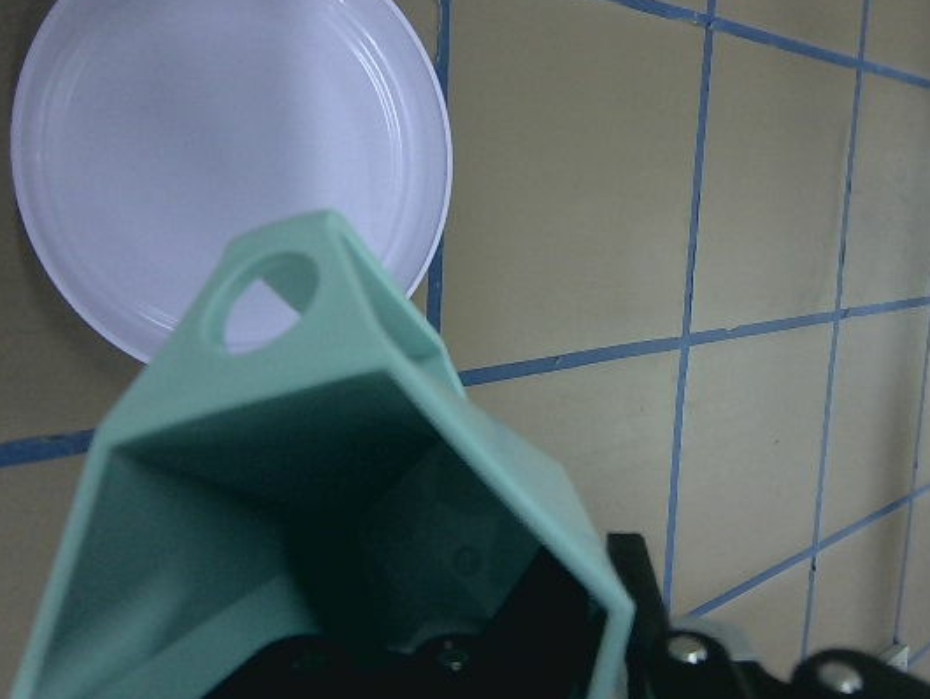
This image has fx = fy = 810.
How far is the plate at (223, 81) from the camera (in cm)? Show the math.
Actual span ≈ 19.4 cm
Edge pixels: (14, 181), (432, 73)
Span in the image = √((432 − 14)² + (181 − 73)²) = 432 px
Depth = focal length × actual span / span in the image = 810 × 19.4 / 432 = 36.4 cm
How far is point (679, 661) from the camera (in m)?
0.110
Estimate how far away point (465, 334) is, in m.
0.481
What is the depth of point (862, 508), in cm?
90.1
